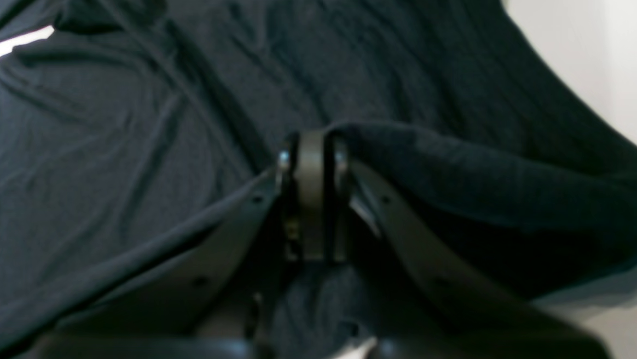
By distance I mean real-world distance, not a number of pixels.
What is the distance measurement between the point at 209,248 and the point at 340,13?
183 mm

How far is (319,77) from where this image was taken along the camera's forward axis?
0.192m

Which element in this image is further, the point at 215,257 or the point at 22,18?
the point at 22,18

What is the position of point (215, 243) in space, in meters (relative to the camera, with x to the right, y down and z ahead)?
(-0.024, 0.015, 0.069)

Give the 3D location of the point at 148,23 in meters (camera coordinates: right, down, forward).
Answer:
(-0.141, -0.128, 0.248)

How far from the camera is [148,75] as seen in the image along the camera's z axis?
0.790 ft

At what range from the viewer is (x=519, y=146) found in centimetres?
14.9

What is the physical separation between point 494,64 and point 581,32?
0.046m

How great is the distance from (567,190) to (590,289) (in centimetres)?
5.1

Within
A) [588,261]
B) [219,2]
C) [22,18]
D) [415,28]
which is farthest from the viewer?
[22,18]

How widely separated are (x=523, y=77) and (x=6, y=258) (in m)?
0.382

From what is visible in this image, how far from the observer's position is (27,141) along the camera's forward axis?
0.859ft

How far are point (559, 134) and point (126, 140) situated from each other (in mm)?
282

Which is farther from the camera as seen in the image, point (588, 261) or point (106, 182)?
point (106, 182)

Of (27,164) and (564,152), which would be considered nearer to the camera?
(564,152)

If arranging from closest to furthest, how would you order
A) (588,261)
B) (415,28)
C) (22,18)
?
(588,261)
(415,28)
(22,18)

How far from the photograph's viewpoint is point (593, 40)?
0.505 ft

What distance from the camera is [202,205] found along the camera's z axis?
0.650 ft

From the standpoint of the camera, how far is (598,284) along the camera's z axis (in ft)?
0.425

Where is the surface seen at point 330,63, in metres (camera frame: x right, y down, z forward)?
(0.008, -0.075, 0.193)

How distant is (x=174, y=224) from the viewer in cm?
20.0

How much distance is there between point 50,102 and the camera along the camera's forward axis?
0.855ft

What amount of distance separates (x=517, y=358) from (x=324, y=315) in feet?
0.402
